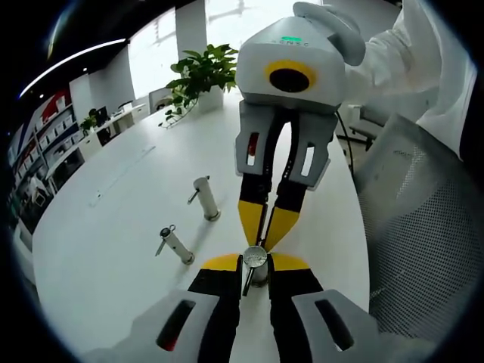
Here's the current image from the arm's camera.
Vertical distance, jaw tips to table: 65 millimetres
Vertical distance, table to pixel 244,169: 111 millimetres
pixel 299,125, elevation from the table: 141 millimetres
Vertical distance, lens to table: 185 millimetres
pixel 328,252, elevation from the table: 0 millimetres
